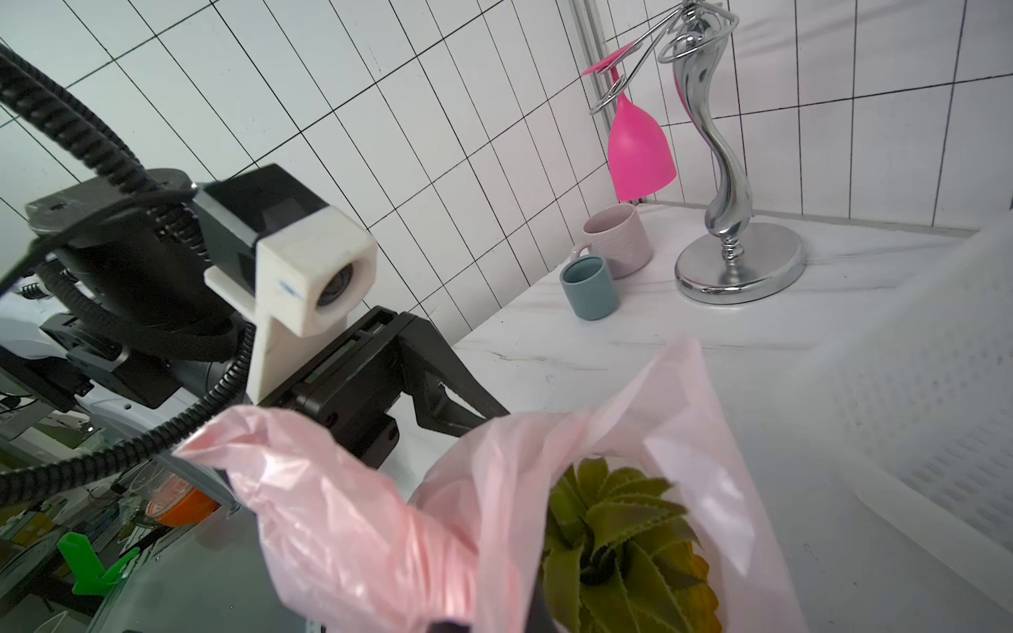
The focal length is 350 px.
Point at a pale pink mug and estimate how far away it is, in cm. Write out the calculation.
Location: (613, 238)
Opposite edges: (595, 214), (622, 276)
Apparent span = sqrt((622 - 595)^2 + (276 - 214)^2) = 68 px
True span: about 11.9 cm
Distance = focal length * true span / apparent span = 350 * 11.9 / 68 = 61.2 cm
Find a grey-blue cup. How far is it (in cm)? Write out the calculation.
Location: (585, 278)
Opposite edges: (578, 258), (599, 318)
Apparent span = sqrt((599 - 578)^2 + (318 - 258)^2) = 64 px
True span: about 9.7 cm
Distance = focal length * true span / apparent span = 350 * 9.7 / 64 = 53.0 cm
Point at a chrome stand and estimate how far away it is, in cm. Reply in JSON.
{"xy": [747, 267], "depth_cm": 45.7}
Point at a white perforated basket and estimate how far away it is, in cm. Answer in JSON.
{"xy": [902, 390], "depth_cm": 25.4}
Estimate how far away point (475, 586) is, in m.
0.07
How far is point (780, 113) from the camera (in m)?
0.48
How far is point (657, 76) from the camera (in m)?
0.62
